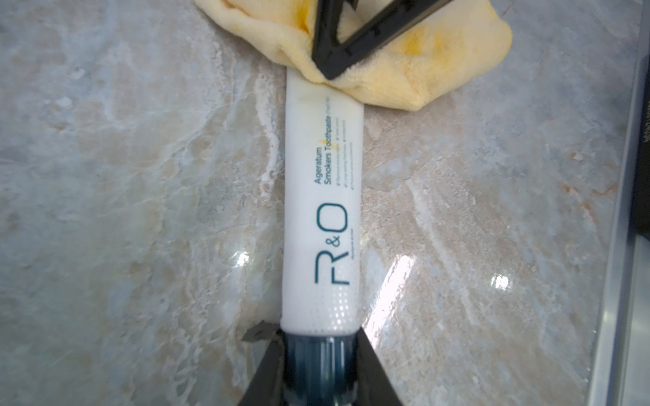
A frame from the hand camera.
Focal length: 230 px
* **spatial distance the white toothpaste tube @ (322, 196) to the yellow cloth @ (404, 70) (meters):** 0.080
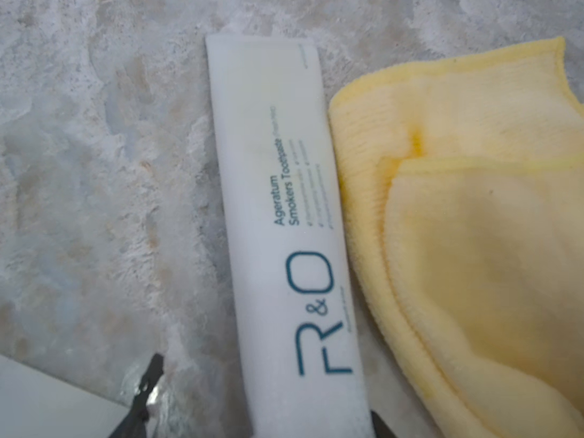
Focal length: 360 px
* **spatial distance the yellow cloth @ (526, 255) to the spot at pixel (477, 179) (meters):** 0.030
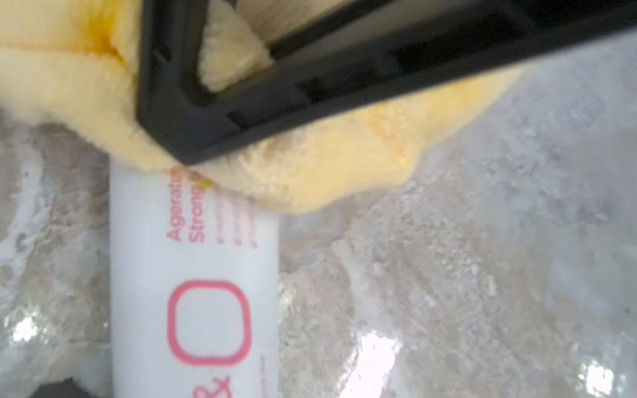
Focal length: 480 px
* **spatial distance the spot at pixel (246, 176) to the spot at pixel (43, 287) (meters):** 0.052
